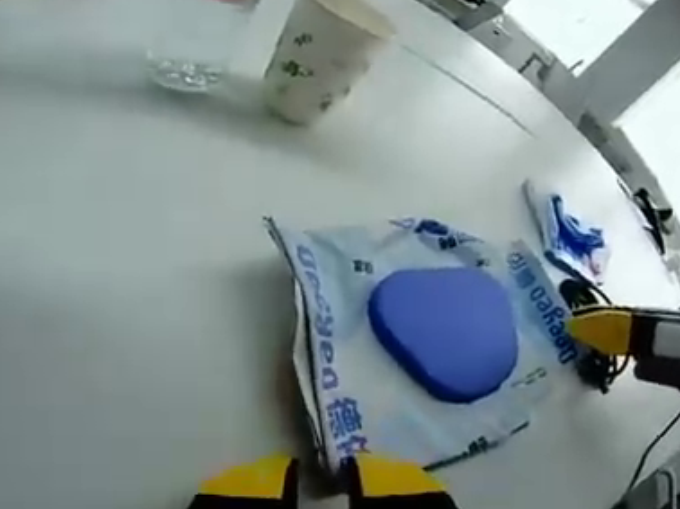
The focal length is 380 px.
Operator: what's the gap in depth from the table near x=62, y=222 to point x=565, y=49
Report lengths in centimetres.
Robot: About 279.0 centimetres
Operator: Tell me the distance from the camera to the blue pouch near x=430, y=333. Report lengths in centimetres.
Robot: About 17.5 centimetres
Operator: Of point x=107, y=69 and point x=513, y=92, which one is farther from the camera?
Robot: Point x=513, y=92
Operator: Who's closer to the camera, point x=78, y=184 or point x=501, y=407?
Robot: Point x=78, y=184
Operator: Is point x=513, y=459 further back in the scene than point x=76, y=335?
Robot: Yes
